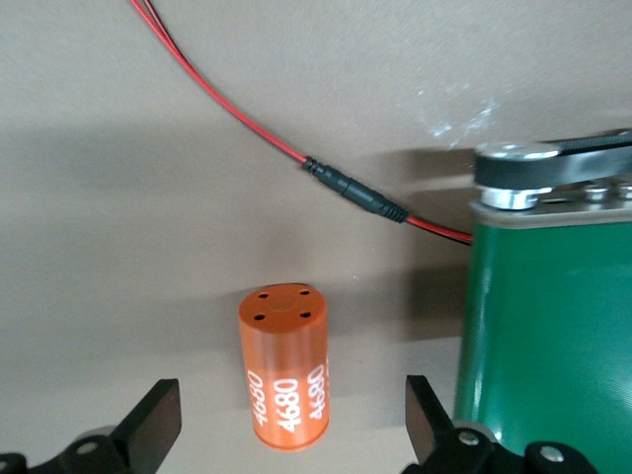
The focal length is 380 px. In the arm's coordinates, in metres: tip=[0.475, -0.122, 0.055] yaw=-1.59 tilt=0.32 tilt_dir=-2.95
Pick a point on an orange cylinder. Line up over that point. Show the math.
Orange cylinder: at (281, 316)
Spot straight below the gripper: (294, 353)
Gap right in the picture ≈ -0.005 m
Gap up in the picture ≈ 0.014 m
Picture right, in the arm's axes = (cos(yaw), sin(yaw)) = (cos(-1.59), sin(-1.59)) = (-0.019, -1.000)
Picture up, in the arm's axes = (-sin(yaw), cos(yaw)) = (1.000, -0.019)
Move = gap right × picture right + gap up × picture up = -0.005 × (-0.019, -1.000) + 0.014 × (1.000, -0.019) = (0.014, 0.005) m
New position = tip + move = (0.475, -0.122) + (0.014, 0.005) = (0.489, -0.117) m
Distance to move = √(0.014² + 0.005²) = 0.015 m
Lined up already (within 0.02 m)? 0.015 < 0.02, so yes
